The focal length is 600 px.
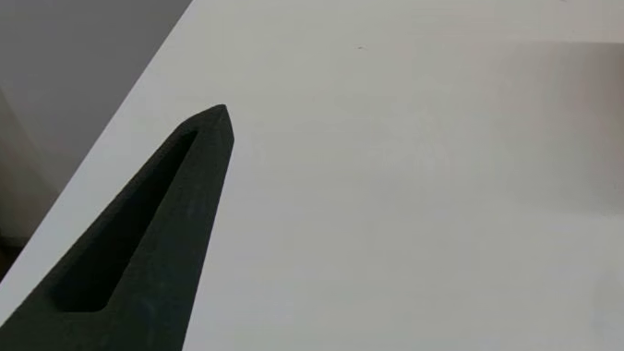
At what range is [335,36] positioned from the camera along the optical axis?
1.778 feet

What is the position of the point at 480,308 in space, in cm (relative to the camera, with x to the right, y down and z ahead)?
(9.2, 7.3, 31.9)

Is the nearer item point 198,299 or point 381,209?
point 198,299

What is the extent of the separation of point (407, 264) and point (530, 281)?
7.1 cm

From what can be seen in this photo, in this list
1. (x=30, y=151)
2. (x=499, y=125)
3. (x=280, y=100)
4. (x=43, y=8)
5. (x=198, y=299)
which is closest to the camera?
(x=198, y=299)

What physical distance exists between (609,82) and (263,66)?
291mm

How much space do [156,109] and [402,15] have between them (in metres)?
0.241

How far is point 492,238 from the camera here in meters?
0.353

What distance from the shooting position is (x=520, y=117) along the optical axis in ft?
1.422

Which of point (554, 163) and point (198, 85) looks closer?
point (554, 163)

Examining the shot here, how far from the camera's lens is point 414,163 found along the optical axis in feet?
1.343

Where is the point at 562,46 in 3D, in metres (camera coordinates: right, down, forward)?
(0.223, -0.115, 0.499)

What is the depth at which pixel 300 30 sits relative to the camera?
0.555 metres

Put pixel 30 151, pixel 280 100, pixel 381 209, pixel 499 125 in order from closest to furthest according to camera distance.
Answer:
pixel 381 209, pixel 499 125, pixel 280 100, pixel 30 151

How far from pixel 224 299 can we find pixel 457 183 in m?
0.163

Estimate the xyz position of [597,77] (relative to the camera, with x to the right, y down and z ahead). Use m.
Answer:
(0.238, -0.082, 0.462)

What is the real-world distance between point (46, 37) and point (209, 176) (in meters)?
0.892

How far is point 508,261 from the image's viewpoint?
1.115 ft

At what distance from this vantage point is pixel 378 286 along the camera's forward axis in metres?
0.339

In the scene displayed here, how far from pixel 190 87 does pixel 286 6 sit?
14.7cm

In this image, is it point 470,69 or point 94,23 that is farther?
point 94,23

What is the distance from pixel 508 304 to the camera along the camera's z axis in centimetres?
31.9

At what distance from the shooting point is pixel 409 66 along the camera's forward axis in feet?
1.630
